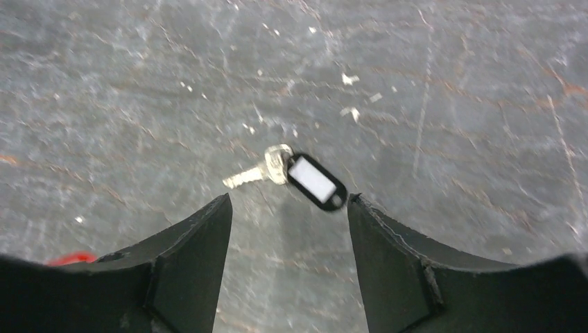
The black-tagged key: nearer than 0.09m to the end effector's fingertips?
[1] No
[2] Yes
2
